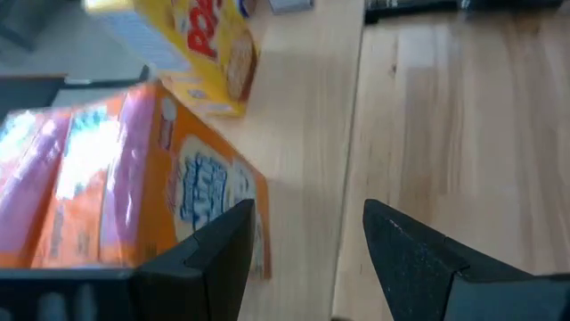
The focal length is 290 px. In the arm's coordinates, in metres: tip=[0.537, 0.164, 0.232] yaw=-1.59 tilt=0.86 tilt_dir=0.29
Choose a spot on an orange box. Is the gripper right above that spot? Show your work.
Orange box: pixel (134, 188)
Going straight down, the gripper lands at: (371, 271)
Error right in the picture: about -0.052 m
Error up in the picture: about 0.004 m
Picture right, in the arm's axes = (cos(yaw), sin(yaw)) = (cos(-1.59), sin(-1.59)) = (-0.019, -1.000)
Picture up, in the arm's axes = (-sin(yaw), cos(yaw)) = (1.000, -0.019)
Move = error right * picture right + error up * picture up = -0.052 * (-0.019, -1.000) + 0.004 * (1.000, -0.019) = (0.005, 0.052) m
Target = tip + move = (0.537, 0.164) + (0.005, 0.052) = (0.542, 0.216) m
Length of the move = sqrt(0.005^2 + 0.052^2) = 0.052 m
Lined up (within 0.02 m)? 0.052 >= 0.02, so no
